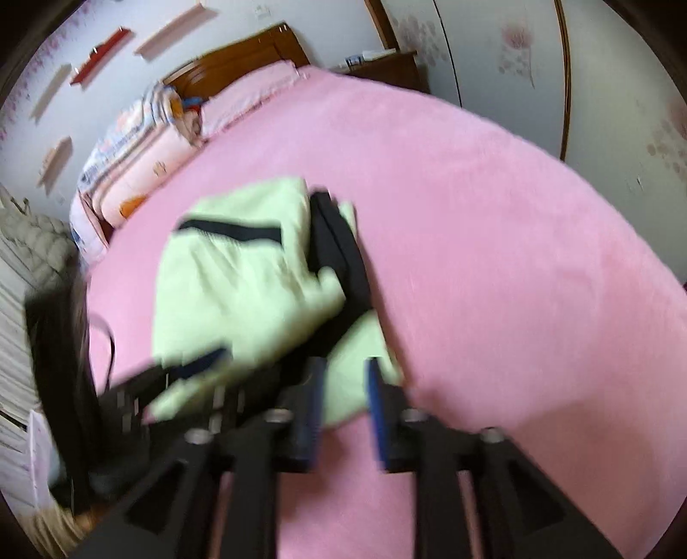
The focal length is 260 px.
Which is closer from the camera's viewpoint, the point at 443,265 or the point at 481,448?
the point at 481,448

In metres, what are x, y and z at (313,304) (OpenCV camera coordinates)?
(-0.025, 0.005, 0.205)

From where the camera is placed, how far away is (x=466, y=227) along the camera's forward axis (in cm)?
23.8

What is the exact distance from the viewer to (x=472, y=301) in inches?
7.83

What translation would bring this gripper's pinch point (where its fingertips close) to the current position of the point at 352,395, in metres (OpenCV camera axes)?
(0.004, 0.037, 0.059)

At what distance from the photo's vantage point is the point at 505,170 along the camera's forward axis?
261 millimetres

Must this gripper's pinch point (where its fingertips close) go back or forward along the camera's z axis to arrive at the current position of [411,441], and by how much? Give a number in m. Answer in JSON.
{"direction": "back", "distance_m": 0.058}

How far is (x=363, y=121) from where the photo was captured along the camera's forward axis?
0.461 metres

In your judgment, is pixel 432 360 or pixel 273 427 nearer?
pixel 273 427

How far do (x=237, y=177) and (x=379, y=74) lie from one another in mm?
1171

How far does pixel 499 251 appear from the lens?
0.692 ft

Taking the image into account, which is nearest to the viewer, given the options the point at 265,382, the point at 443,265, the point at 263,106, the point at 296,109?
the point at 265,382

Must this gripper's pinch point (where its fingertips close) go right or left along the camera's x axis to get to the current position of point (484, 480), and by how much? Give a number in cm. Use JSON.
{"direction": "right", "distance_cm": 3.8}

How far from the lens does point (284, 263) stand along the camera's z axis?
0.238 meters

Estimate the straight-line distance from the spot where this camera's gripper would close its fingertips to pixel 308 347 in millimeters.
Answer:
87

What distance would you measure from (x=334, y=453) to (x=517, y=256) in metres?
0.229

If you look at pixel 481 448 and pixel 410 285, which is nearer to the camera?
pixel 481 448

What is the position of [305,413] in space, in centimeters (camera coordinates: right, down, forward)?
(-1.4, 4.1, 8.5)

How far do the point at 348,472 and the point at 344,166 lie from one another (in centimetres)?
40.1

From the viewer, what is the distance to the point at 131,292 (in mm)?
497

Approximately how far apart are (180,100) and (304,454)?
167.6 centimetres

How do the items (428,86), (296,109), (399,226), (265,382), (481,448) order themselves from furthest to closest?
(428,86), (296,109), (399,226), (265,382), (481,448)

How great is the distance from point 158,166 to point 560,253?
1362 millimetres

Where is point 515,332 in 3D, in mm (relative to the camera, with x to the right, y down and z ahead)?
(133, 27, 173)

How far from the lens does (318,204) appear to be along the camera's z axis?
303 mm

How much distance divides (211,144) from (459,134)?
1081mm

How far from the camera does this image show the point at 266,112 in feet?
2.785
